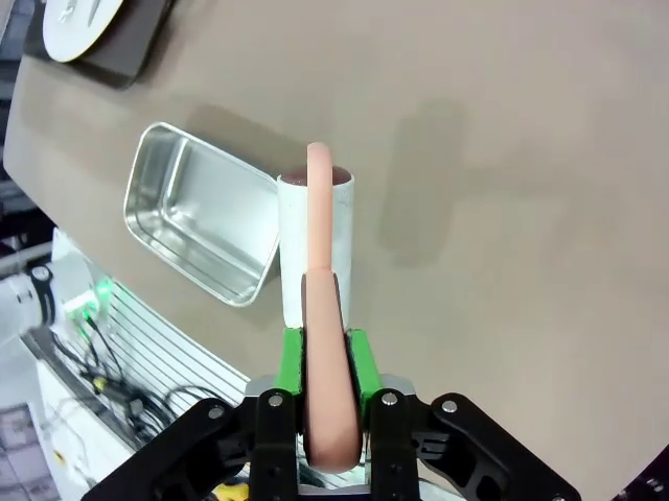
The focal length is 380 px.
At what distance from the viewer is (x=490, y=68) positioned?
0.901 feet

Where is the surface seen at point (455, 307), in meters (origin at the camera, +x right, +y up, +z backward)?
(0.109, -0.046, -0.333)

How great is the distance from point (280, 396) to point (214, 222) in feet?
1.058

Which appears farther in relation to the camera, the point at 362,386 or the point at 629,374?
the point at 629,374

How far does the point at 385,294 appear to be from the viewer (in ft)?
1.154

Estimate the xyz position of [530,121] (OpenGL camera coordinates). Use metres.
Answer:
(0.163, 0.114, -0.275)

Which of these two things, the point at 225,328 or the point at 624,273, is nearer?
the point at 624,273

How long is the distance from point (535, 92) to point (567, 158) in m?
0.062

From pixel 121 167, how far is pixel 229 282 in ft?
0.754

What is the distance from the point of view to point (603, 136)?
0.837ft

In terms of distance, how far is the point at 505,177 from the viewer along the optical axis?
0.963 feet

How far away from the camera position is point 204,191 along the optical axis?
39.0 cm

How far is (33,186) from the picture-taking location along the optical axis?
20.16 inches

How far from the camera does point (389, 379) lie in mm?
121

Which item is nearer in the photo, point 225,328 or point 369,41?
point 369,41

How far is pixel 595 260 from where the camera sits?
0.923ft

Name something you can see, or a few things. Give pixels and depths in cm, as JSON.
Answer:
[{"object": "roll", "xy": [294, 251], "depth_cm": 20.2}]

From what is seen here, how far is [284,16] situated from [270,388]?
34.9cm
